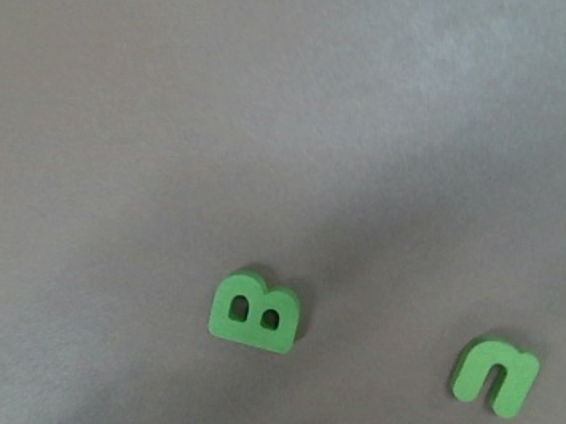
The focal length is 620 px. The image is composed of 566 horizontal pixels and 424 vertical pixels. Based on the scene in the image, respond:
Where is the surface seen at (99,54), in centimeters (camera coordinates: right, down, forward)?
(-6.8, -5.8, 22.6)

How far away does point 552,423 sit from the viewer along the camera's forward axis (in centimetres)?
21.9

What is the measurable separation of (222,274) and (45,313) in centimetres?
7.4

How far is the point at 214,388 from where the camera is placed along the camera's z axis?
9.13 inches

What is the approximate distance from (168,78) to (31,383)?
0.13 meters

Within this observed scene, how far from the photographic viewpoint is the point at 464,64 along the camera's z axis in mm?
212

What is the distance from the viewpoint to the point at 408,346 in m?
0.22

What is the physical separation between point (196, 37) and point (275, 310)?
0.334 ft

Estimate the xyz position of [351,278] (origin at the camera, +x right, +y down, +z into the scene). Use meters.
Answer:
(0.024, 0.024, 0.223)

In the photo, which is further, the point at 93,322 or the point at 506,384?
the point at 93,322

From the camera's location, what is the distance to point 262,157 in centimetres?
22.3

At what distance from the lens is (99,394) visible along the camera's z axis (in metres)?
0.24

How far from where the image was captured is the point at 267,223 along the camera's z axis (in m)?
0.22

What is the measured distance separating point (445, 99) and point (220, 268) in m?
0.10

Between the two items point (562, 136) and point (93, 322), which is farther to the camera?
point (93, 322)

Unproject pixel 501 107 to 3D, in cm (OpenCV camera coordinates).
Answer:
(7.3, -3.5, 21.2)

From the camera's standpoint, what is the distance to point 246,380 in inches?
9.07

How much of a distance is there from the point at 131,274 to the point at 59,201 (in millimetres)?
40

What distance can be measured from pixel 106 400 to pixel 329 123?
138 millimetres

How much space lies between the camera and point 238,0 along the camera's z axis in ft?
0.72
